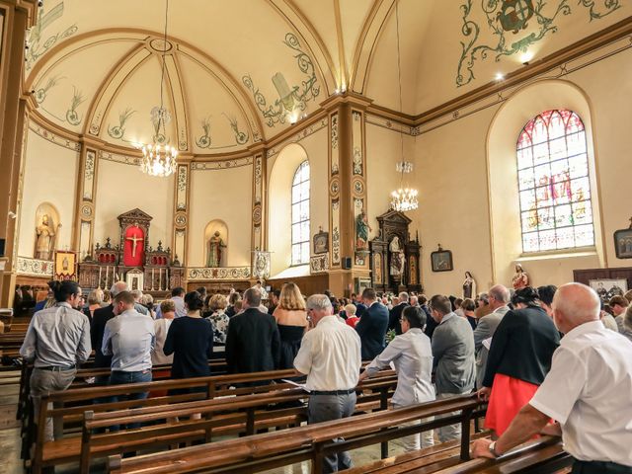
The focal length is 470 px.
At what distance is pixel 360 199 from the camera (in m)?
14.8

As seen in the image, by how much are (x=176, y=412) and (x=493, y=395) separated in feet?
6.54

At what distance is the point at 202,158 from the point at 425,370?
17623mm

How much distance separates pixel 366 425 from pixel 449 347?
1612mm

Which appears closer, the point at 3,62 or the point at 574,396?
the point at 574,396

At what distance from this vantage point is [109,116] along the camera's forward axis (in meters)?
18.4

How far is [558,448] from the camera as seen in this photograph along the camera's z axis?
2209mm

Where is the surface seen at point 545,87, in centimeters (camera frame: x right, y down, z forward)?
(633, -413, 1288)

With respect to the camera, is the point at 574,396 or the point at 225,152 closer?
the point at 574,396

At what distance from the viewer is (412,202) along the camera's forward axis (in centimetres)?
1445

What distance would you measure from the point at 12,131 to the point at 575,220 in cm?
1336

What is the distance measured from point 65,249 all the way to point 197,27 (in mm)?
9299

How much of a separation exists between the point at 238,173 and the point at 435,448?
17667 millimetres

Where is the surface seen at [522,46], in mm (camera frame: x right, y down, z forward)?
(5869, -5393, 13250)

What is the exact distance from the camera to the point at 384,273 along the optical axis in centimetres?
1492

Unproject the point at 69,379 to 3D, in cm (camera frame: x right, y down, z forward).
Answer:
(-221, 128, 418)

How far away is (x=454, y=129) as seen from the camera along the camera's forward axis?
1505 centimetres

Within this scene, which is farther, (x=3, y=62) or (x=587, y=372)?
(x=3, y=62)

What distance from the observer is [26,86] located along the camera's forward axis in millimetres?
14117

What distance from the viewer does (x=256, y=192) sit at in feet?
62.3

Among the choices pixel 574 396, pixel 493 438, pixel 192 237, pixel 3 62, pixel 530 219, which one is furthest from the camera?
pixel 192 237

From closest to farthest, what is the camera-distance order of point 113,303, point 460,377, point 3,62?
point 460,377, point 113,303, point 3,62

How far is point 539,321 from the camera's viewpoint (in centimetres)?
292
